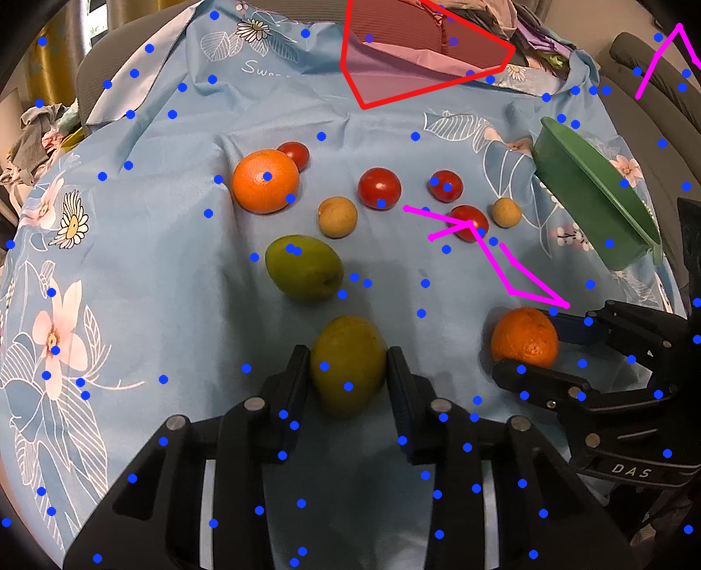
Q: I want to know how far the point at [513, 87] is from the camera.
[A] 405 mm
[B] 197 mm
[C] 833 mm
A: A
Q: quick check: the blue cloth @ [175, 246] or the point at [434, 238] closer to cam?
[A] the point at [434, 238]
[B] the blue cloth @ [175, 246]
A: B
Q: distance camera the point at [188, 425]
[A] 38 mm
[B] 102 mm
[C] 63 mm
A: C
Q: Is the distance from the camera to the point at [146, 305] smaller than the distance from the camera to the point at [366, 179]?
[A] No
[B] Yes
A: B
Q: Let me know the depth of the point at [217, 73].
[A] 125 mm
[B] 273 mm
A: B
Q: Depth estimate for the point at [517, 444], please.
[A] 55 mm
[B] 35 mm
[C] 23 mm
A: A
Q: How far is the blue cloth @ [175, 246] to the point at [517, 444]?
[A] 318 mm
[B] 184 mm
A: B
